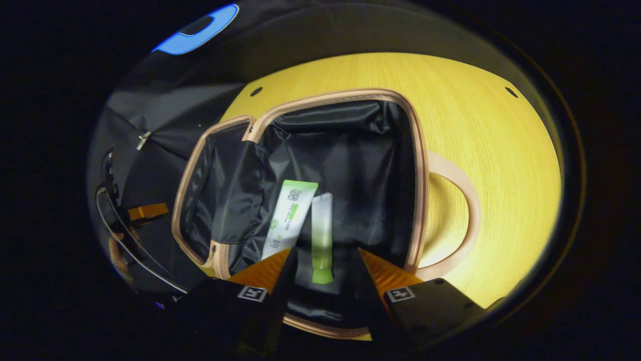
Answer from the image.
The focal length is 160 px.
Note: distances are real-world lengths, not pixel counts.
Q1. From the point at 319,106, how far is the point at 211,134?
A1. 307 millimetres.

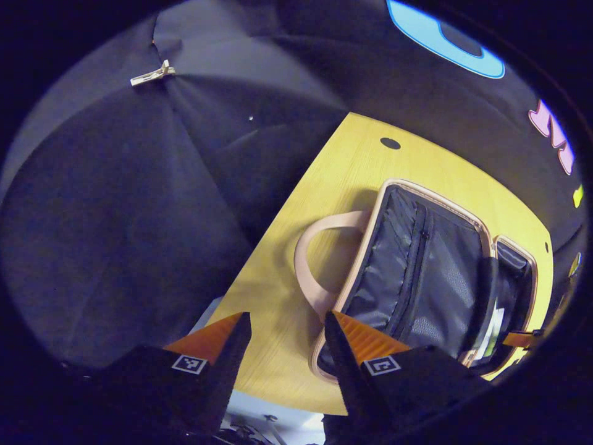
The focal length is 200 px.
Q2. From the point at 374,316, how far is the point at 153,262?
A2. 332 millimetres.

